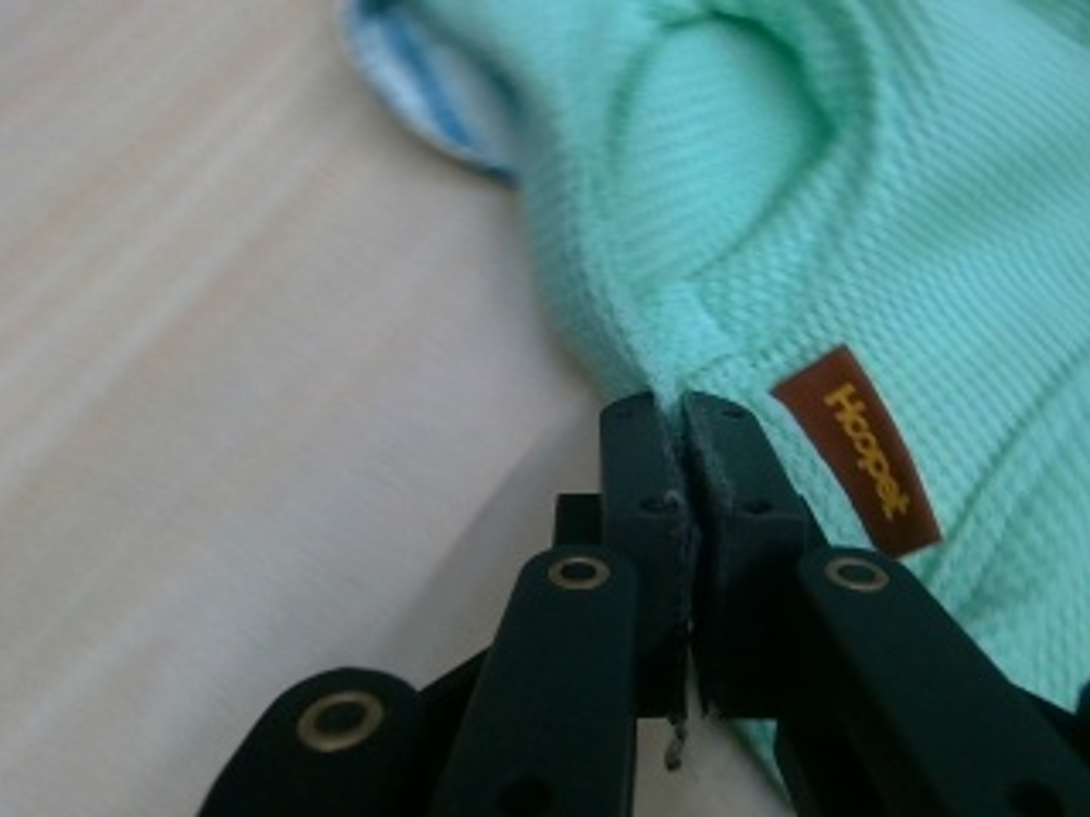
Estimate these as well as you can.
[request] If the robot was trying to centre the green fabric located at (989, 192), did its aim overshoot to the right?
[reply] No
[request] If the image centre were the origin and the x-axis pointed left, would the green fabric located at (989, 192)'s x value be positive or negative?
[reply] Negative
